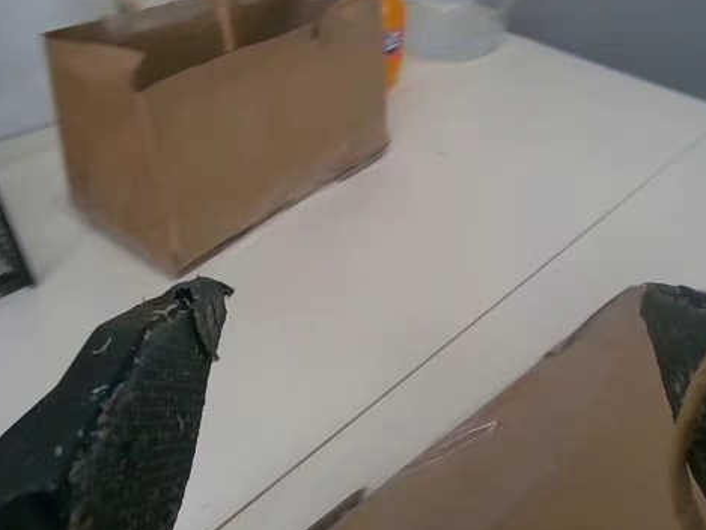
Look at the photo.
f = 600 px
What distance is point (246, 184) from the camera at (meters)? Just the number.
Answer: 0.380
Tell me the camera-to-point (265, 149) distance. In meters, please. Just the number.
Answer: 0.381
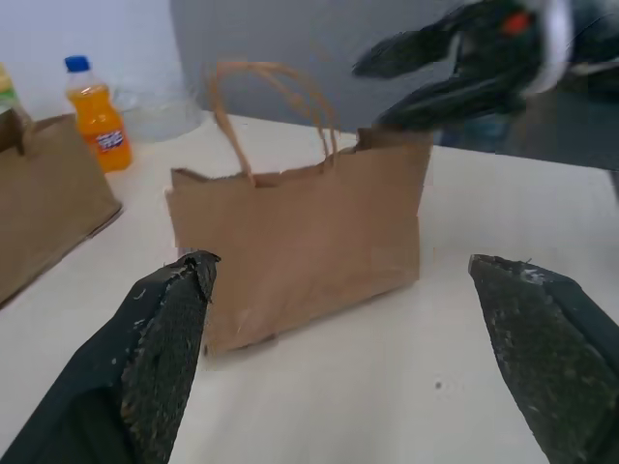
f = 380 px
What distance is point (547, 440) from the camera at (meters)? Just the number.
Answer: 0.071
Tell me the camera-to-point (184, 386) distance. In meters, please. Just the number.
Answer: 0.079
